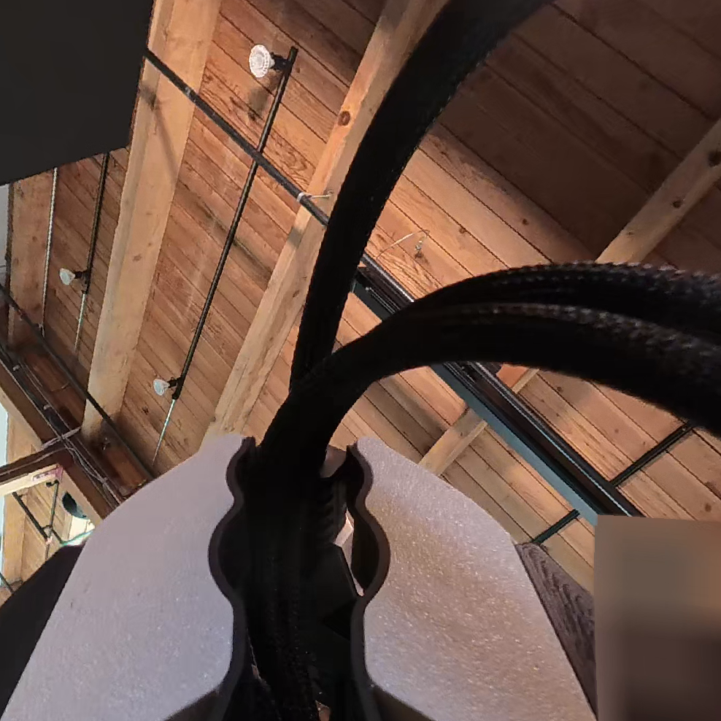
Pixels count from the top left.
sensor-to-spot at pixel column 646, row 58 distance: 7.8 feet
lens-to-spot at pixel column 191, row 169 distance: 12.6 feet
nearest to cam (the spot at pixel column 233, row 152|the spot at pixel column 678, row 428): the spot at pixel column 678, row 428
